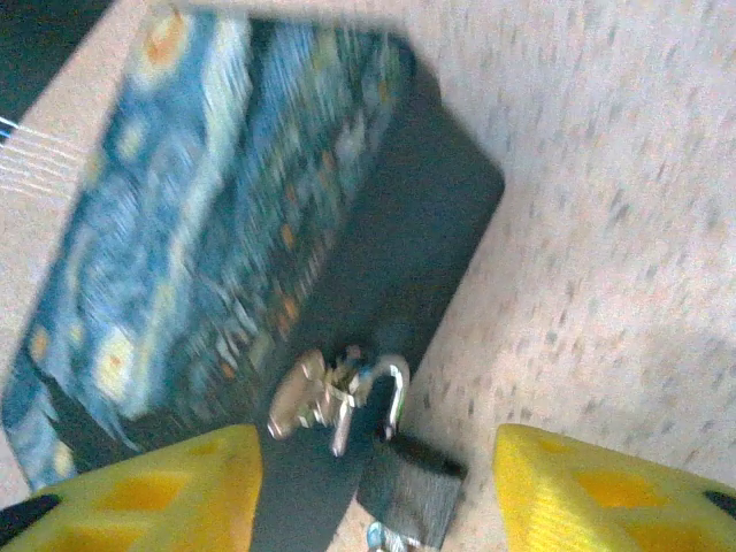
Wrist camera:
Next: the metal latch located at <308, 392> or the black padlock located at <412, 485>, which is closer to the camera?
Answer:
metal latch
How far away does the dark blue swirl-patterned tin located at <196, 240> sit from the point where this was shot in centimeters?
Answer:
12.4
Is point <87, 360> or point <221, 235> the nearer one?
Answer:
point <221, 235>
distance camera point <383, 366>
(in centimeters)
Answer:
13.4
